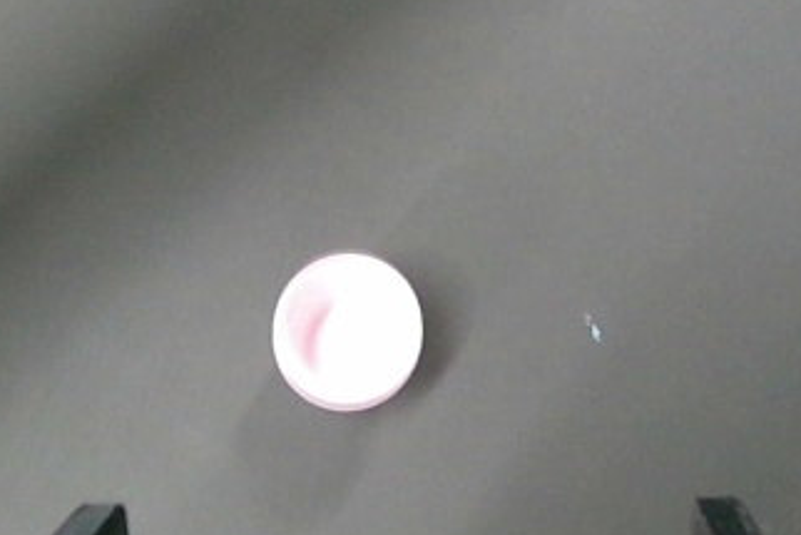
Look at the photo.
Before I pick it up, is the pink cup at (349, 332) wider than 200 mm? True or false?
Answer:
false
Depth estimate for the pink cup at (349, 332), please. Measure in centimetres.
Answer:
51.0 cm
